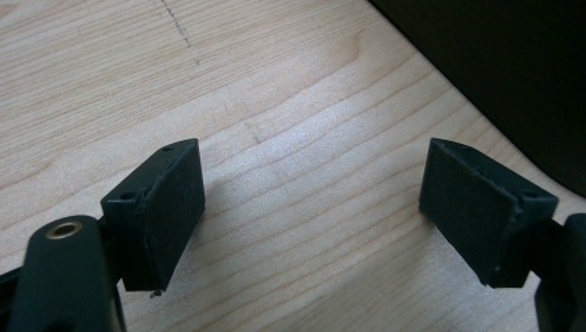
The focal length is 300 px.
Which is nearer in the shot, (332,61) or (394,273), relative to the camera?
(394,273)

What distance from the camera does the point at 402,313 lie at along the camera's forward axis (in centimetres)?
8.8

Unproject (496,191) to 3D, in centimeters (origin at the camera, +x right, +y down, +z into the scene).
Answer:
(4.6, 0.6, 6.6)

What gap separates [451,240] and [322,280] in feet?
0.13

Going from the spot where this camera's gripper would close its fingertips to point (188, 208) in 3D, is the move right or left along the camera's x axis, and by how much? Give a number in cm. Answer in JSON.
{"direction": "left", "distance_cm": 3.9}

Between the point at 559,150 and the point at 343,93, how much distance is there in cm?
7.5

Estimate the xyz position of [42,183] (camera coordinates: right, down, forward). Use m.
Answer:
(-0.086, 0.006, 0.102)

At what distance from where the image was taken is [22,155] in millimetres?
106

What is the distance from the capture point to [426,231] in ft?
0.32

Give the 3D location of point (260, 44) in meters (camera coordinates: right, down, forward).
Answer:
(-0.014, -0.053, 0.131)

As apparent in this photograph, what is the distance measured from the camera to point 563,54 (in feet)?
0.28

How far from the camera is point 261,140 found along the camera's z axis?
0.11m

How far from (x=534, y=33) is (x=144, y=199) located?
0.12 metres

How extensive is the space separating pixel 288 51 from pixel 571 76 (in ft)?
0.31

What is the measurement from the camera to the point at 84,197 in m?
0.10

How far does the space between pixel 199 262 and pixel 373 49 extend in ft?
0.36

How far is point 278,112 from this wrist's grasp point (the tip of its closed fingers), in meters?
0.03

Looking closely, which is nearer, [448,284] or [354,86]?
[448,284]

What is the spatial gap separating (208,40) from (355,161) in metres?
0.08

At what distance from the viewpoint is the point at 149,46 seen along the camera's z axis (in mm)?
129

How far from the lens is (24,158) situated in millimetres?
106

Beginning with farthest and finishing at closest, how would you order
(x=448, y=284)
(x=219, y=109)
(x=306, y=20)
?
(x=306, y=20), (x=219, y=109), (x=448, y=284)

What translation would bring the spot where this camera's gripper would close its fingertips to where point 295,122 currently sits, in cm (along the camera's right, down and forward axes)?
(-0.9, -2.3, 0.2)

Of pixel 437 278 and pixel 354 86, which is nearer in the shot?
pixel 437 278

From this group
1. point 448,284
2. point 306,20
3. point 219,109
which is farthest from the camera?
point 306,20

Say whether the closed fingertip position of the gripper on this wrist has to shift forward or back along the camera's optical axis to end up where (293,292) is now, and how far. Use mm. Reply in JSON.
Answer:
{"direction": "back", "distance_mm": 23}

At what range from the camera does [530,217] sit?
2.45 inches
